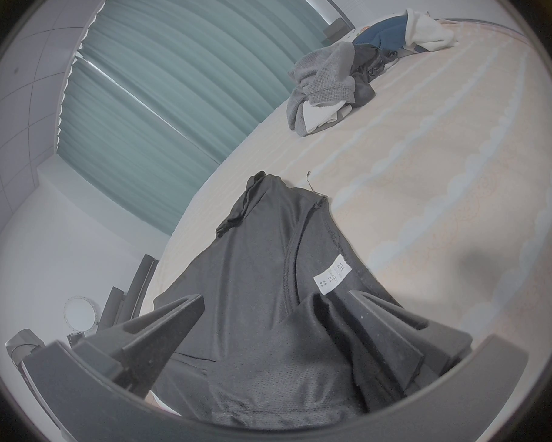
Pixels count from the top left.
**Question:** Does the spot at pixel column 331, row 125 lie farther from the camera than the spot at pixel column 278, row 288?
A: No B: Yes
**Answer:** B

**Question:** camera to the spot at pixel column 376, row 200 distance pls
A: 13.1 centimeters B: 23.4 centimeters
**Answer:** A

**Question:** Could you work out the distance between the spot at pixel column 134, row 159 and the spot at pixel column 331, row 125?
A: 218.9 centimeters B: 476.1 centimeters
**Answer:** A

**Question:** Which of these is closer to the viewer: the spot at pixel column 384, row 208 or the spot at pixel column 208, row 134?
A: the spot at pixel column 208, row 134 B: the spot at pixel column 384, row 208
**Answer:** B

